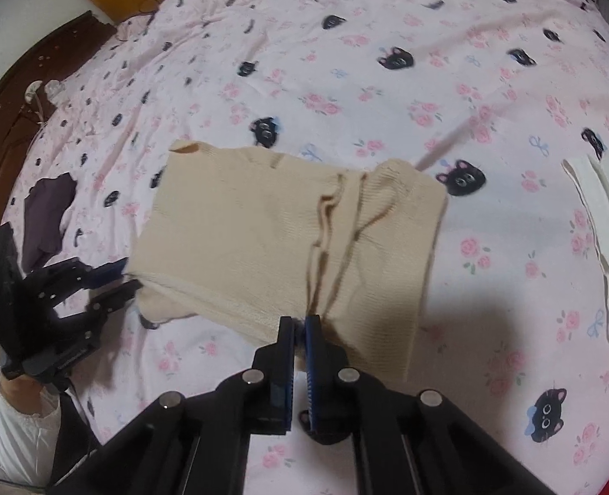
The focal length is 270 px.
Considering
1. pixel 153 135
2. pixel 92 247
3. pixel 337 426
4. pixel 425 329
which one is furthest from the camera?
pixel 153 135

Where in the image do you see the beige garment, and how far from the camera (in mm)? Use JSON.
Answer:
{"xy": [262, 231], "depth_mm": 164}

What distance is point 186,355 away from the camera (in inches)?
6.53

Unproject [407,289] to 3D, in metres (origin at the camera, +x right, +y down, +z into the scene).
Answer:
(0.053, 0.022, 0.129)

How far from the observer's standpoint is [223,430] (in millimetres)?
57

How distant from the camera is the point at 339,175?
0.156 m

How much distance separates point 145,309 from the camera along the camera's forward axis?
0.583 feet

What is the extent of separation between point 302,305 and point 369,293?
0.118ft

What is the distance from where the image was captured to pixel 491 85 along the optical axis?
0.144 m

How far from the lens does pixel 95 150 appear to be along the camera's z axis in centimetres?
41.6

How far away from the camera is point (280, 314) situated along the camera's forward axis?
0.145m

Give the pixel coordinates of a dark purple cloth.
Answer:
(45, 218)

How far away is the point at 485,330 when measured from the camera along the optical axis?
113mm

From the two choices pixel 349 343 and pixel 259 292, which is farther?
pixel 259 292

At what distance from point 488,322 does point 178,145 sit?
27.4 cm

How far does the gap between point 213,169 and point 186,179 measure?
2.8cm

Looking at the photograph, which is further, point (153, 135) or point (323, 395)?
point (153, 135)

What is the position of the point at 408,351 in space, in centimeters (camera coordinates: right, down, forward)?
(5.3, 5.3, 12.2)

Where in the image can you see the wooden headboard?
(1, 114)

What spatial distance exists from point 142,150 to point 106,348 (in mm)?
265
